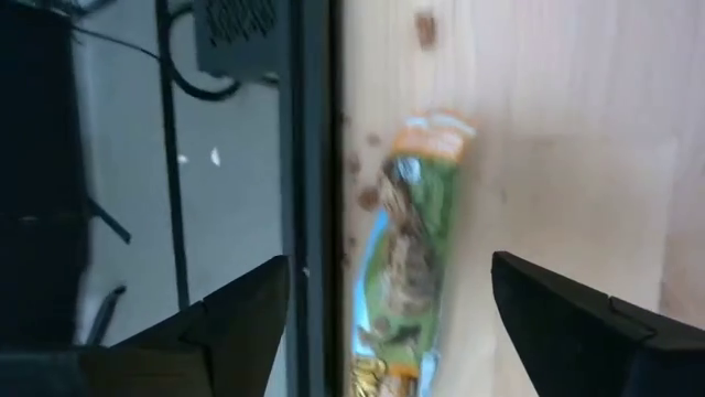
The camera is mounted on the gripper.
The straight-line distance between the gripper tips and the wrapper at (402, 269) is 10 millimetres.
